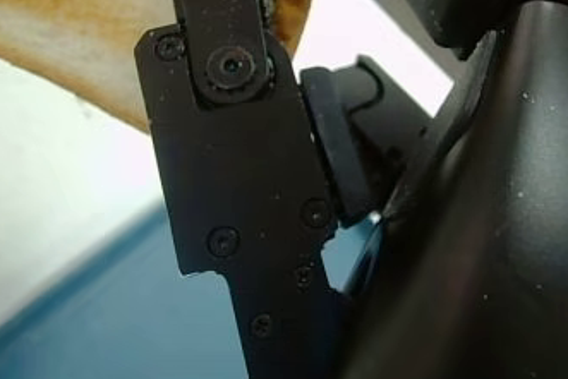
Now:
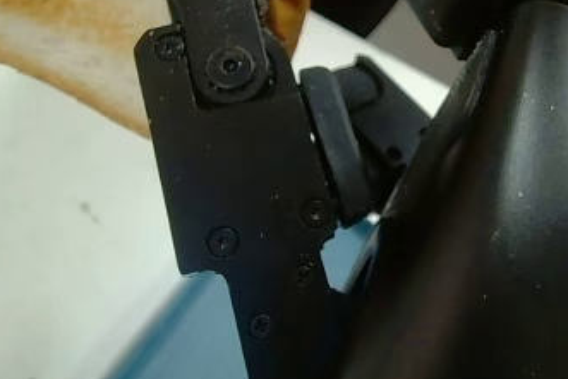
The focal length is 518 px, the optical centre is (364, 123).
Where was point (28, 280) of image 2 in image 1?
[5, 156]
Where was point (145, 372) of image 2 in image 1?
[100, 278]
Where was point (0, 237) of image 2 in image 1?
out of view
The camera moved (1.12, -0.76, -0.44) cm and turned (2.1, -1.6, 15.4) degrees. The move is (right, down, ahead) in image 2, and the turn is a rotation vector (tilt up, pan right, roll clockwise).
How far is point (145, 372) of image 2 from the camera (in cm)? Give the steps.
In image 1: (100, 278)
Lens distortion: small
Without the rotation = (100, 278) rotated by (-2.1, 1.6, -15.4) degrees = (167, 360)
Parallax in x = 167 - 145 = 22 px
Pixels from centre = 167 - 364 = -197 px
Depth = (focal length · move right - pixels from centre · move ahead) / parallax = (518 · 1.12 - (-197) · (-0.44)) / 22 = (580.16 - 86.68) / 22 = 493.48 / 22 = 22.4 cm
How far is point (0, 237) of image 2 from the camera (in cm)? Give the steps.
In image 1: out of view, so can't triangulate
Estimated depth ≈ 22.2 cm
